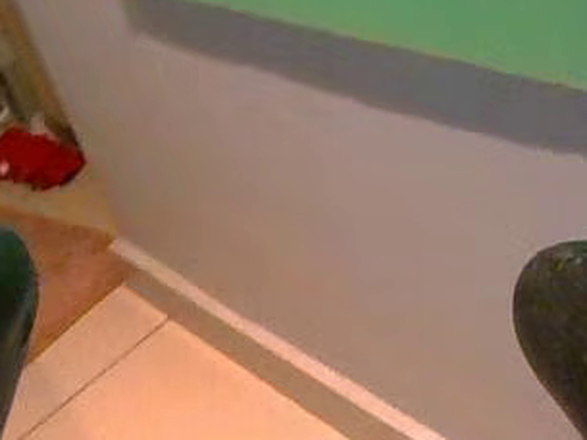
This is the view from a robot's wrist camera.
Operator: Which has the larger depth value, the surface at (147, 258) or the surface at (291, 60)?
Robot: The surface at (147, 258)
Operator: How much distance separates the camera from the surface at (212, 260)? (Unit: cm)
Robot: Around 95.9 cm
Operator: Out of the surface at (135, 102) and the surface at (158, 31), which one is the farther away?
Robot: The surface at (135, 102)
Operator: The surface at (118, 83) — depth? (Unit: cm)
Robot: Around 86.9 cm
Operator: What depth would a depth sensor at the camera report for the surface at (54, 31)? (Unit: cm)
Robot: Around 90.7 cm
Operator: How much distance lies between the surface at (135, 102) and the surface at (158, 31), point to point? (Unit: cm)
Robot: Around 13.8 cm
